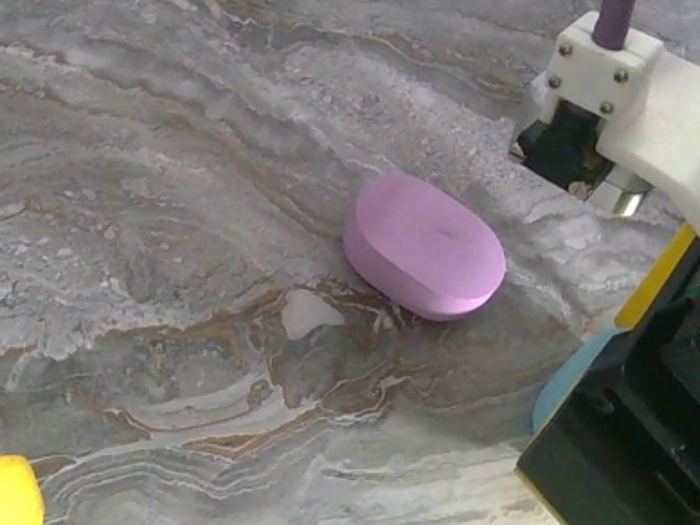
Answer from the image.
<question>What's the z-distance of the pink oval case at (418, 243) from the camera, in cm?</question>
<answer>24.5 cm.</answer>
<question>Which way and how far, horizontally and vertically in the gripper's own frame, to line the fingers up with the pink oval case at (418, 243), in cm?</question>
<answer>Right by 1.1 cm; down by 3.9 cm.</answer>
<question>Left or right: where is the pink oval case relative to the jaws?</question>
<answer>Right.</answer>
